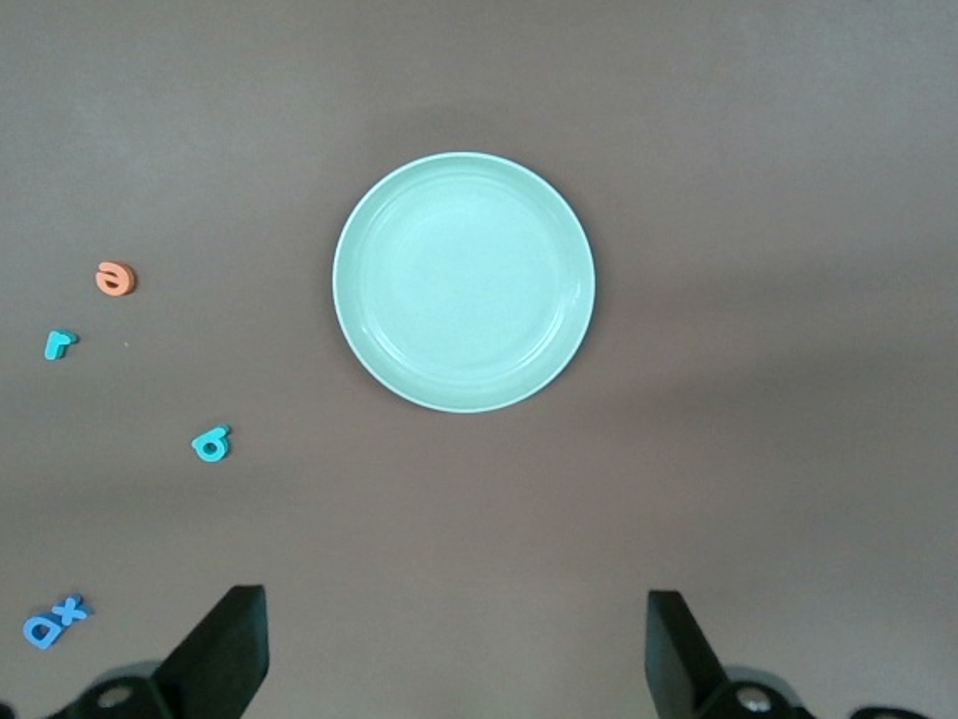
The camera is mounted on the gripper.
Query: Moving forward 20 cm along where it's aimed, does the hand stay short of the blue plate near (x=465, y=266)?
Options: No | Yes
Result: Yes
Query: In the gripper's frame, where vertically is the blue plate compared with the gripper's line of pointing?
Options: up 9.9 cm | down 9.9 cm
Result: up 9.9 cm
